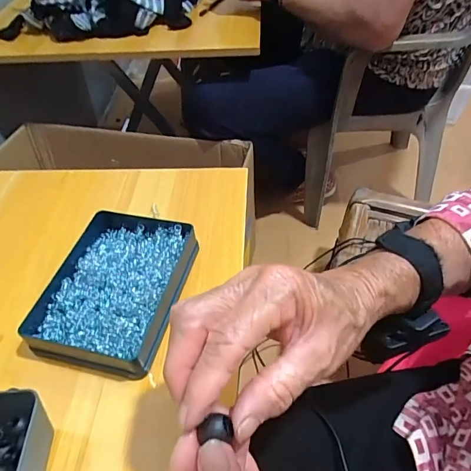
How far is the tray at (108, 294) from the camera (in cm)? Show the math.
Endpoints: (138, 216), (78, 365)
Actual size ≈ 14.8 cm
Size in pixels = sqrt((138 - 78)^2 + (365 - 216)^2) = 161 px
Focal length ≈ 400 px
Depth = focal length * actual size / size in pixels = 400 * 14.8 / 161 = 36.8 cm
